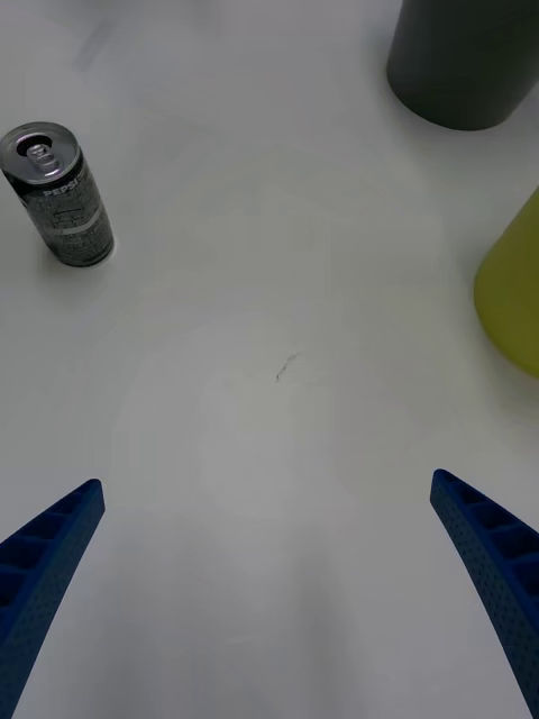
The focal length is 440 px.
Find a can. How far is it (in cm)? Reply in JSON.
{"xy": [53, 178], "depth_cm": 27.6}
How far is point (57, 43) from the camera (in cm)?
45.0
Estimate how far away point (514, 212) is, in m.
0.44
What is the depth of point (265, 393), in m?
0.34
